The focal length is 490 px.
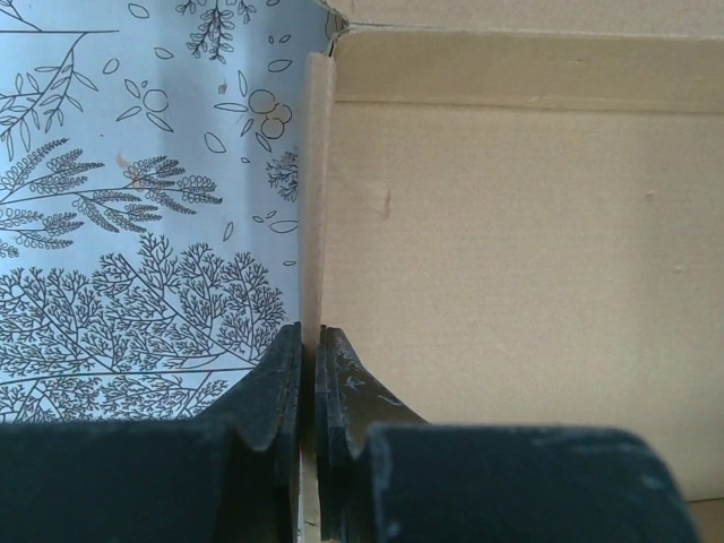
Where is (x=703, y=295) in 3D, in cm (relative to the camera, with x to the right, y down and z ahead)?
(14.8, 1.1, 22.2)

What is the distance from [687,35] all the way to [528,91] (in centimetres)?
4.7

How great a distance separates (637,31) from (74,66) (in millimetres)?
173

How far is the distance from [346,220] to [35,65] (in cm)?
11.7

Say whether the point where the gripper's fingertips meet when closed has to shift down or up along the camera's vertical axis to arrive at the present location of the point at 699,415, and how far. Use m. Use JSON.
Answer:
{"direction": "down", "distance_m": 0.046}

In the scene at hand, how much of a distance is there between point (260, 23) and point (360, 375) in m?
0.133

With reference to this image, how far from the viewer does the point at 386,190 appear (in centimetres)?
18.2

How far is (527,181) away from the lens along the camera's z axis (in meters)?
0.194

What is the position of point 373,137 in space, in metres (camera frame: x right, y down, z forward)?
(0.004, -0.048, 0.178)

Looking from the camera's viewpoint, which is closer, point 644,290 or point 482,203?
point 482,203

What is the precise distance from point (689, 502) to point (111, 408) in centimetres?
26.4

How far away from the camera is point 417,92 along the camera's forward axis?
17.2cm

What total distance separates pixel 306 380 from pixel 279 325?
8.5cm

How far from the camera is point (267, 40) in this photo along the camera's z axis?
0.559 feet

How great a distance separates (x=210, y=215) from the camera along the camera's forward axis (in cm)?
17.4

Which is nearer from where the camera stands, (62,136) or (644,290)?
(62,136)

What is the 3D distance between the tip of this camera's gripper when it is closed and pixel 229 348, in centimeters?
5.1

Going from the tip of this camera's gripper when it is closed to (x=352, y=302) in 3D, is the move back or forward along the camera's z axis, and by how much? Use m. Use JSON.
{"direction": "forward", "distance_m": 0.037}

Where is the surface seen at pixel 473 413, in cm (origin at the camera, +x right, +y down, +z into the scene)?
(4.6, 5.9, 20.6)

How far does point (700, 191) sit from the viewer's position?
21.3 cm

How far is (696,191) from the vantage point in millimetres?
213

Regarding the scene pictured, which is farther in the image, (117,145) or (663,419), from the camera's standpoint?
(663,419)

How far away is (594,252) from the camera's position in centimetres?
20.6

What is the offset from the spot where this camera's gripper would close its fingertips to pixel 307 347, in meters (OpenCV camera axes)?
(0.001, -0.002, -0.031)

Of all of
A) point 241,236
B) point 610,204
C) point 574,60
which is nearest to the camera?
point 574,60

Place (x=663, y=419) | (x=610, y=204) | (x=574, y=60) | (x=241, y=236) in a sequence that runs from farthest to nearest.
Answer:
1. (x=663, y=419)
2. (x=610, y=204)
3. (x=241, y=236)
4. (x=574, y=60)

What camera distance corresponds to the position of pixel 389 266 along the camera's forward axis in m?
0.187
